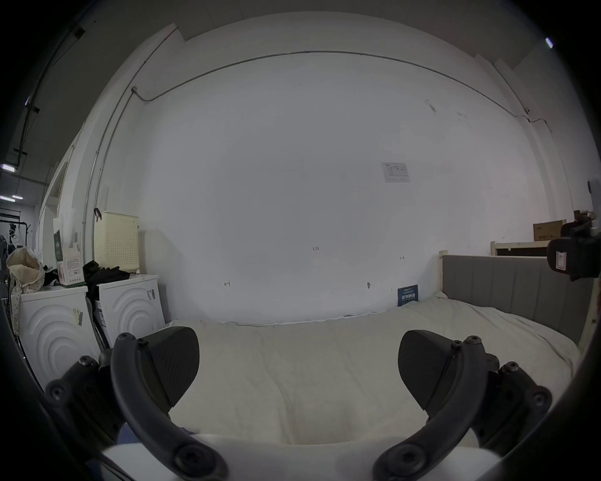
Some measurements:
lens-to-pixel <236, 294> distance	1177 mm
pixel <251, 111> / pixel <332, 230> distance	1221 mm
depth reading for pixel <285, 131>	1214 mm
nearer the camera, pixel <368, 388> or pixel <312, 148>	pixel <368, 388>
